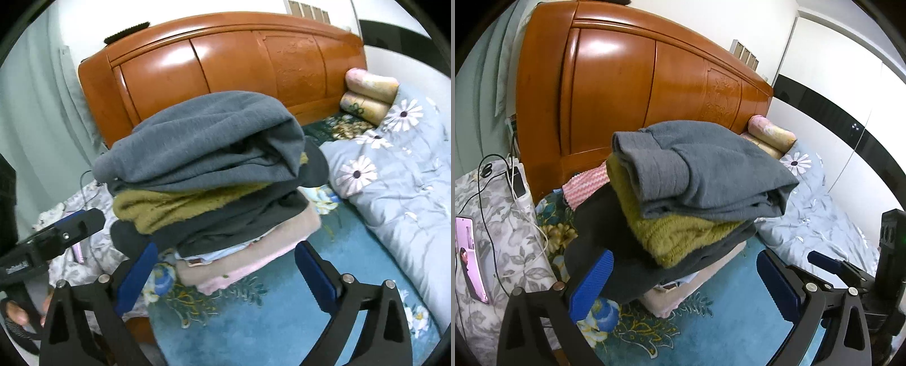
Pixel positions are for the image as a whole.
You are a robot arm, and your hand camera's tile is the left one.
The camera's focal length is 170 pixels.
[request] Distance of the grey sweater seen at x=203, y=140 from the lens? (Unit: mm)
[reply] Roughly 154 mm from the viewpoint.
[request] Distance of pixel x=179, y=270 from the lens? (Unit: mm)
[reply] Roughly 300 mm from the viewpoint.
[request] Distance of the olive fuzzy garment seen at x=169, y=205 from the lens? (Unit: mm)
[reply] Roughly 185 mm from the viewpoint.
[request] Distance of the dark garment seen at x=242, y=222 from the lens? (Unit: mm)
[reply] Roughly 245 mm from the viewpoint.
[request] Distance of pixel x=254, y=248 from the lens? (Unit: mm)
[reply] Roughly 303 mm from the viewpoint.
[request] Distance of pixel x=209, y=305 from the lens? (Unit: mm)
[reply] Roughly 304 mm from the viewpoint.
